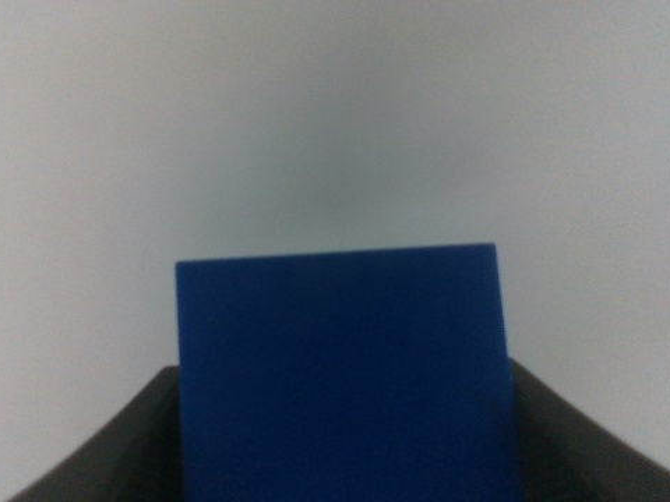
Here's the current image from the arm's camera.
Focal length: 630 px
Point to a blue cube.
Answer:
<345, 368>
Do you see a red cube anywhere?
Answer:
no
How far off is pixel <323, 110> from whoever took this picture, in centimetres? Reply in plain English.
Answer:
21.6 cm, roughly.
